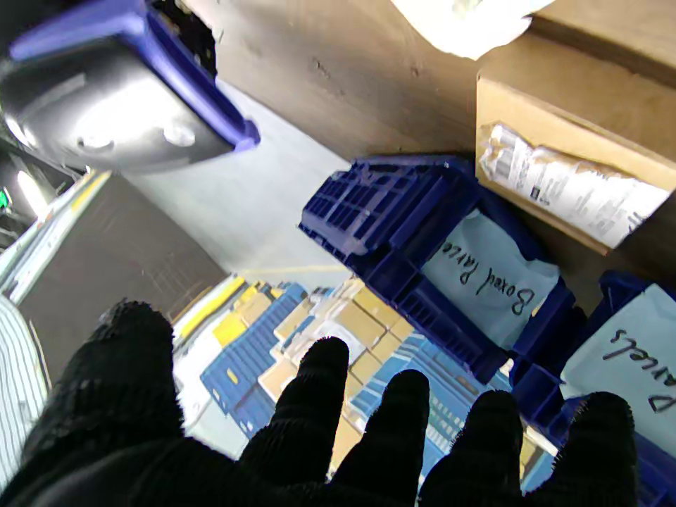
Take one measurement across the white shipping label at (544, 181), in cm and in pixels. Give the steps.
True span ≈ 9.9 cm
Endpoints: (482, 157), (643, 221)
Span in pixels = √((643 - 482)² + (221 - 157)²) = 173 px
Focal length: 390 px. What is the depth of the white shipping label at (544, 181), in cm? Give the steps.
Distance = focal length × true span / span in pixels = 390 × 9.9 / 173 = 22.3 cm
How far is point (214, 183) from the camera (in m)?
0.872
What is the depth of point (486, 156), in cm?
24.7
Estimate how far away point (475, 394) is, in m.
0.528
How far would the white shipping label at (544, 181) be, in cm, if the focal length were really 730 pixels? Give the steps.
Distance = focal length × true span / span in pixels = 730 × 9.9 / 173 = 41.8 cm
